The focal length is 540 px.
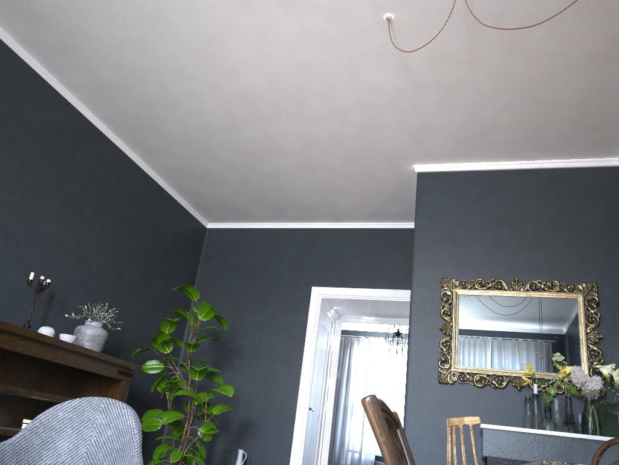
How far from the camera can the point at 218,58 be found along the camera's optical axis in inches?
138

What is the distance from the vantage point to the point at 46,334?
140 inches

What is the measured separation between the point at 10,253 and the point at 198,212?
2.48 meters

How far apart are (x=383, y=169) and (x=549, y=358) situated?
1953 mm

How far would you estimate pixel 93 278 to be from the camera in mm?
4369

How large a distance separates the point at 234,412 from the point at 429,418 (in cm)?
226

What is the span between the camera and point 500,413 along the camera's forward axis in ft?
11.7

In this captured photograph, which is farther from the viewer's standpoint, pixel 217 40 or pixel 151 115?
pixel 151 115

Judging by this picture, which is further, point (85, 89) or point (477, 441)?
point (85, 89)

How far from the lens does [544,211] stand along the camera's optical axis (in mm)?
4017

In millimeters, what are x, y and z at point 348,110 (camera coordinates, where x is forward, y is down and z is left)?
(3845, -935, -280)

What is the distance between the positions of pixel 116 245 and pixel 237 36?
7.34 feet

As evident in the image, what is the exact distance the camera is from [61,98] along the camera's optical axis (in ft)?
13.2

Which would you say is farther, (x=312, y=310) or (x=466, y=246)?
(x=312, y=310)

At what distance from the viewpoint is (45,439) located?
2107mm

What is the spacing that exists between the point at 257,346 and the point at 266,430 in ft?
2.69

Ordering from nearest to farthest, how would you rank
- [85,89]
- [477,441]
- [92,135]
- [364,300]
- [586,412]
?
[586,412] → [477,441] → [85,89] → [92,135] → [364,300]

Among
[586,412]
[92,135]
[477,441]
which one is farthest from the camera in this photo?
[92,135]

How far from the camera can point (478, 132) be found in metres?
3.90

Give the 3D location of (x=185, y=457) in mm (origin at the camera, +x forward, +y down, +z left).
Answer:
(4262, 1718, 983)

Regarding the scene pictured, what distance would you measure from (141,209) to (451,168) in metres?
2.80

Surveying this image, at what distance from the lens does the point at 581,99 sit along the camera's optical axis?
3.43 metres

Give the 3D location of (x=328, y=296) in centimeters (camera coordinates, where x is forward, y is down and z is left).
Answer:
(543, 56, -19)
